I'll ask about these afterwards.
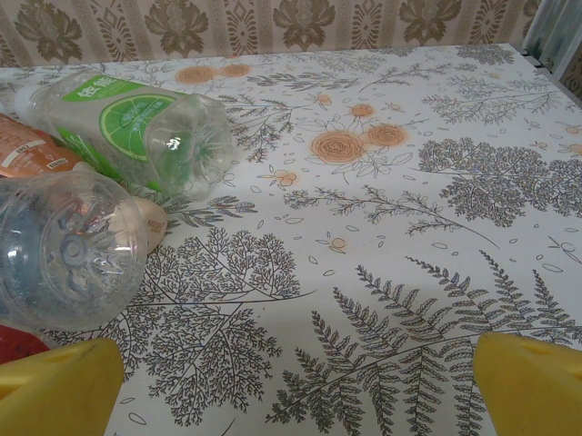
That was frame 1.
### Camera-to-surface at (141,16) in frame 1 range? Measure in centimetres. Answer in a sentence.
Along the camera's viewing axis, the surface at (141,16) in frame 1 is 38.5 cm out.

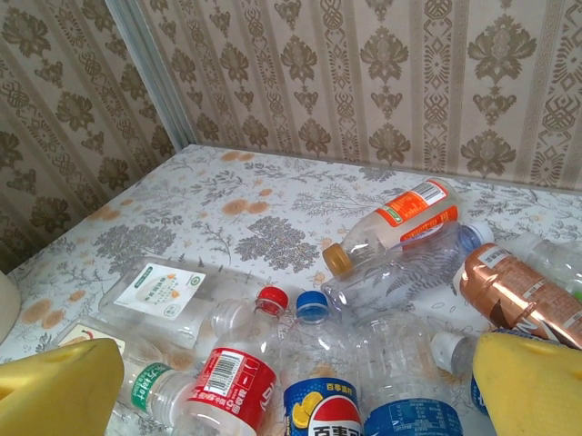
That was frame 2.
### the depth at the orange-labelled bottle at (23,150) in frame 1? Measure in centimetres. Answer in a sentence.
The z-distance from the camera to the orange-labelled bottle at (23,150) in frame 1 is 19.3 cm.

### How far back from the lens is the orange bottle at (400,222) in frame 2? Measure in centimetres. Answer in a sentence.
The image puts the orange bottle at (400,222) in frame 2 at a depth of 37.2 cm.

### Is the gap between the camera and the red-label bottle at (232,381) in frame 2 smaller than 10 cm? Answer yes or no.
No.

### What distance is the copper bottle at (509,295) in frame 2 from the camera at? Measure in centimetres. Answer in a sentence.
The depth of the copper bottle at (509,295) in frame 2 is 27.9 cm.

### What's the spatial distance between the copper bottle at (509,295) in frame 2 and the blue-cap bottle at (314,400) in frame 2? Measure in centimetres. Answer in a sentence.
The actual distance between the copper bottle at (509,295) in frame 2 and the blue-cap bottle at (314,400) in frame 2 is close to 17.3 cm.

